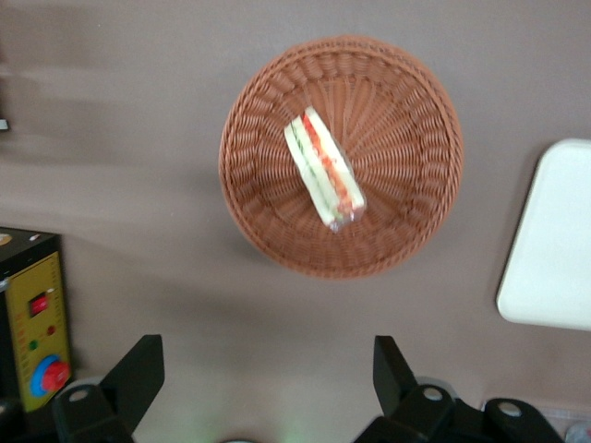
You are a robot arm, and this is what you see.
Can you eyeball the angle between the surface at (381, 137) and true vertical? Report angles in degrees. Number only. 81
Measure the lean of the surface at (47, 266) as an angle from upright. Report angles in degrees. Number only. 1
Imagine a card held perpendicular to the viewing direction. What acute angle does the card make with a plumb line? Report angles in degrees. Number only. 73
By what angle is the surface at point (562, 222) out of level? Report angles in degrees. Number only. 0
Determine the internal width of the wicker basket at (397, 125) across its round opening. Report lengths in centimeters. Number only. 27.4
